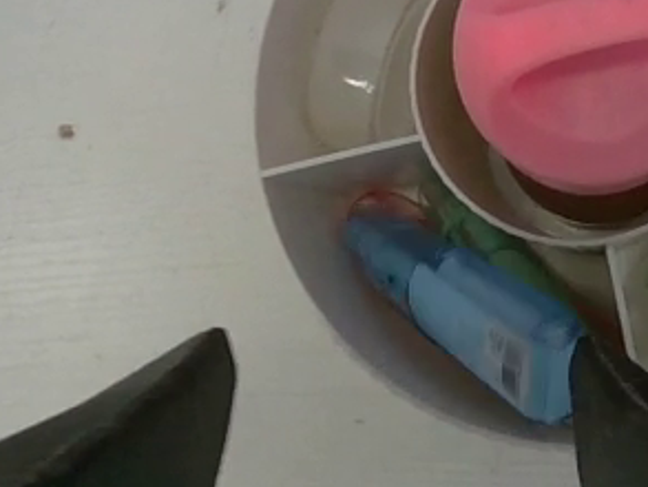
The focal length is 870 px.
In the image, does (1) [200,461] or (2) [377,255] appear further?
(2) [377,255]

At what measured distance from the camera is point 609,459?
11.7 cm

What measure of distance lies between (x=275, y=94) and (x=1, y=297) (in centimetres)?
17.7

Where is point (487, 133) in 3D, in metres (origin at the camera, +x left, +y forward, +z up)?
(-0.025, 0.128, 0.016)

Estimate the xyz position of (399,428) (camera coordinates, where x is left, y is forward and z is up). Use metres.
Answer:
(-0.025, 0.287, -0.062)

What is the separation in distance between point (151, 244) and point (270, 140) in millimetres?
124

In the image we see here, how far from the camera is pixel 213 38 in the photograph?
0.31m

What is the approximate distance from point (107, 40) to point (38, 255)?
82 millimetres

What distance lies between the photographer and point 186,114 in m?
0.31

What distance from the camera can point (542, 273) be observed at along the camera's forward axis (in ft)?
0.64

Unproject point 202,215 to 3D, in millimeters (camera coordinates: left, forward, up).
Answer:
(42, 311, 9)

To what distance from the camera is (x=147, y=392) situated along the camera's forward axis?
0.12 meters

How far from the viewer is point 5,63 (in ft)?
1.11

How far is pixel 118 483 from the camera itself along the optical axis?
4.00 inches

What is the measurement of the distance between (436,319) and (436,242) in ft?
0.06

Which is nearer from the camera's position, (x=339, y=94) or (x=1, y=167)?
(x=339, y=94)

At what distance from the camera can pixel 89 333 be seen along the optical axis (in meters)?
0.32

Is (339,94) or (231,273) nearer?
(339,94)

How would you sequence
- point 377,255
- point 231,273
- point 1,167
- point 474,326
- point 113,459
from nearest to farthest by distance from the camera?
point 113,459 < point 474,326 < point 377,255 < point 231,273 < point 1,167

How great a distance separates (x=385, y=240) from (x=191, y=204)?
12.0cm

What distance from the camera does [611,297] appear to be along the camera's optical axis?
192 millimetres

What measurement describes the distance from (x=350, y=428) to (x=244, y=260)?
6.8 centimetres

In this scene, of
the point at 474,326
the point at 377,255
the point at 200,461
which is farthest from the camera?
the point at 377,255
